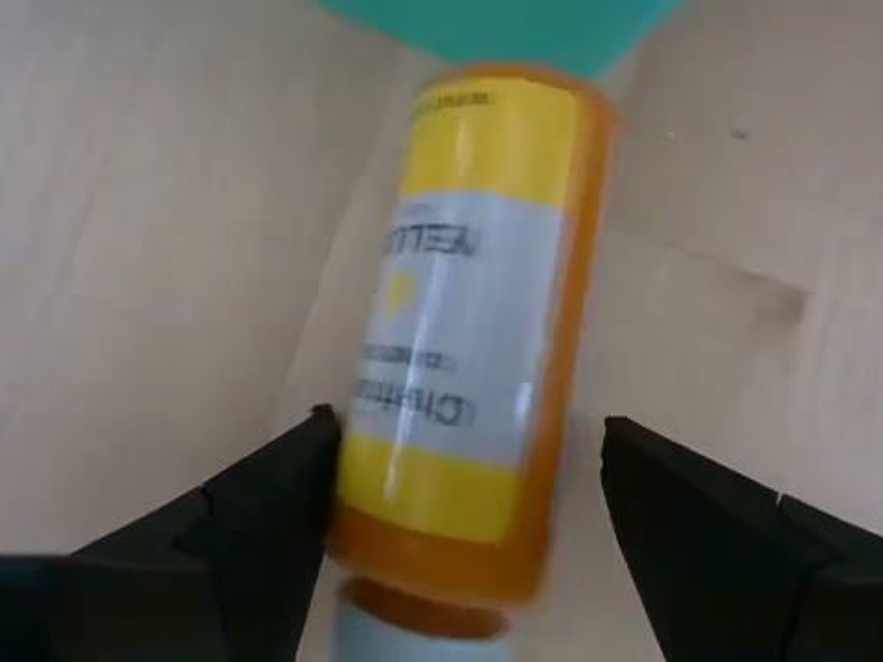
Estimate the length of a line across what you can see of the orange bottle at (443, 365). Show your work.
Real size ~ 3.1 cm
Edges: (362, 352), (571, 386)
Apparent size = sqrt((571 - 362)**2 + (386 - 352)**2) = 212 px
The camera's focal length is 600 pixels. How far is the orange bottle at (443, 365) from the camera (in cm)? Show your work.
Depth = focal length * real size / apparent size = 600 * 3.1 / 212 = 8.8 cm
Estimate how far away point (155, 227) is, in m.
0.112
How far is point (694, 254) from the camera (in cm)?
12.0
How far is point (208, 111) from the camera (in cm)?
11.5
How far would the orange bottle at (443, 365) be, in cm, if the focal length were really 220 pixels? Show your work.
Depth = focal length * real size / apparent size = 220 * 3.1 / 212 = 3.2 cm
